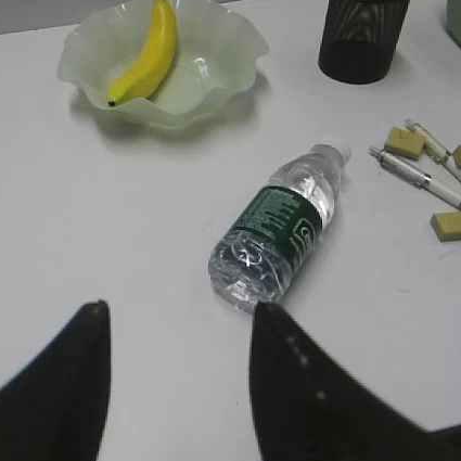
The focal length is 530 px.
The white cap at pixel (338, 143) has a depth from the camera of 47.6 centimeters.
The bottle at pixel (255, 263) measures 5.5 centimeters across.
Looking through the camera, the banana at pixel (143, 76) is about 54.3 centimeters away.
